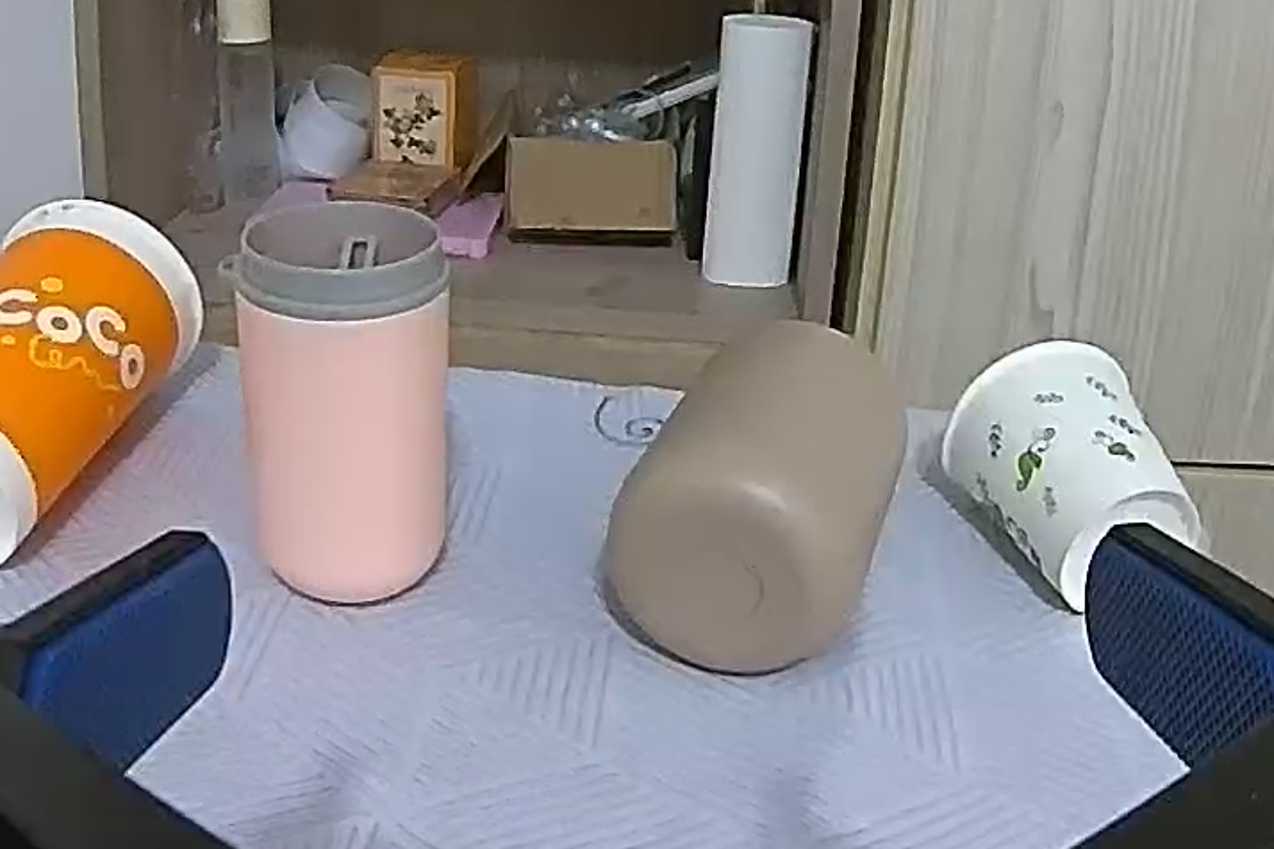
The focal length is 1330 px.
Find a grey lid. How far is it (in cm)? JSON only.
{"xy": [309, 255], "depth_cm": 37.0}
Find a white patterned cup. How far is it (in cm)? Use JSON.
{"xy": [1051, 450], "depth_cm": 40.9}
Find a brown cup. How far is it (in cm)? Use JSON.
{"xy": [744, 530], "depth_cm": 34.4}
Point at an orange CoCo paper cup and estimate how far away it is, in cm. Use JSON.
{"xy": [91, 304], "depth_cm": 42.3}
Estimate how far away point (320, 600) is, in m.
0.384
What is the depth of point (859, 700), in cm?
35.7
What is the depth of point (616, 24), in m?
1.020
